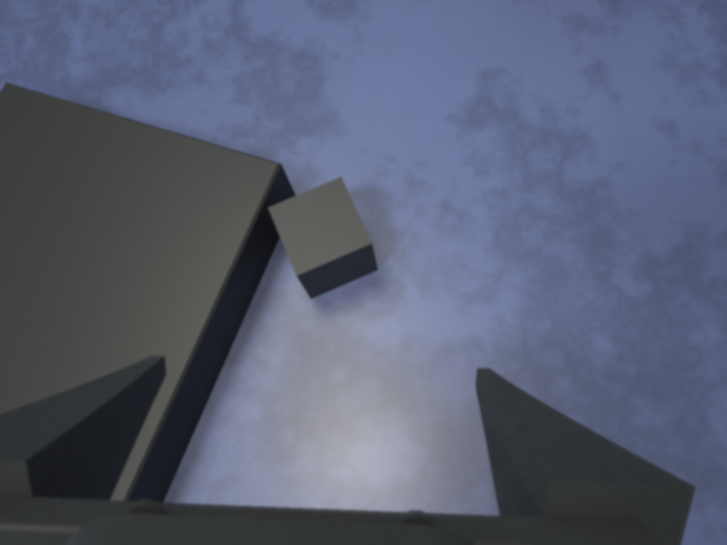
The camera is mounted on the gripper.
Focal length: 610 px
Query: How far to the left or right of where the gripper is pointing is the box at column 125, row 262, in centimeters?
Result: left by 6.1 centimeters
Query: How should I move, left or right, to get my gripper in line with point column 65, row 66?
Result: left
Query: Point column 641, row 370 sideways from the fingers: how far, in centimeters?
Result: right by 9.1 centimeters
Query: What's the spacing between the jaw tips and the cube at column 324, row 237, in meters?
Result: roughly 0.052 meters
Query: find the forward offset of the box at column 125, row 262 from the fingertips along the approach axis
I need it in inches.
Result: roughly 1.9 inches
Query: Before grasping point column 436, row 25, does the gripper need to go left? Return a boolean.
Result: false
